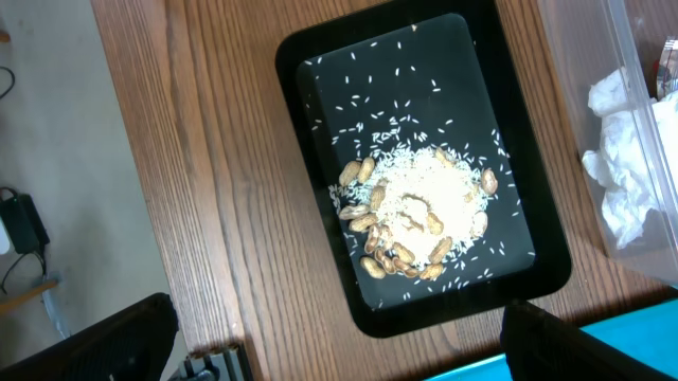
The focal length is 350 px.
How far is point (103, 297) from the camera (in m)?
1.201
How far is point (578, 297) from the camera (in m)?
0.317
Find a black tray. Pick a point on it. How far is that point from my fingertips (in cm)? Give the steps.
Where the fingertips would meet: at (336, 313), depth: about 9.5 cm
Black tray: at (389, 313), depth: about 32.6 cm
Forward = object depth - fingertip depth = 32.6 - 9.5 = 23.1 cm
Right of the fingertips: about 4.8 cm
Down from the fingertips: about 8.3 cm
Distance = sqrt(forward^2 + right^2 + down^2) = sqrt(23.1^2 + 4.8^2 + 8.3^2) = 25.0 cm
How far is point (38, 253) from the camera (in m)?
1.214
